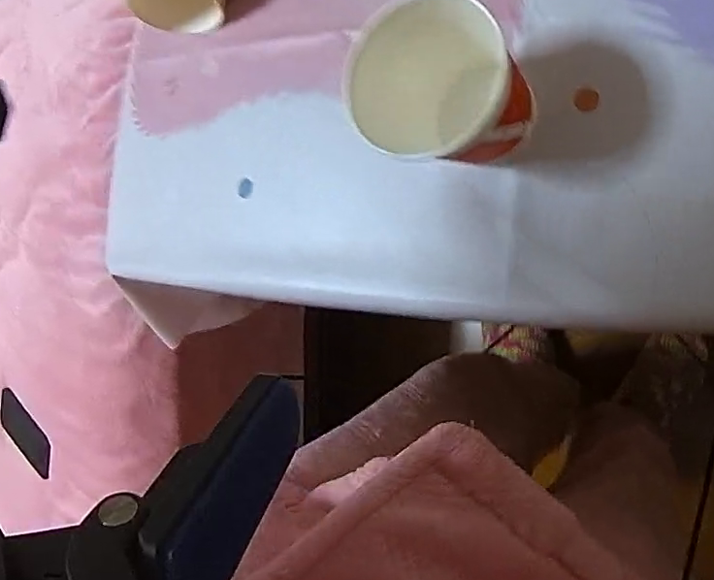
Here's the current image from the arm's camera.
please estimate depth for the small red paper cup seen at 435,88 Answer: about 31 cm
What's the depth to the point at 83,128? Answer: about 71 cm
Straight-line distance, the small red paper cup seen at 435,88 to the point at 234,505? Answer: about 27 cm
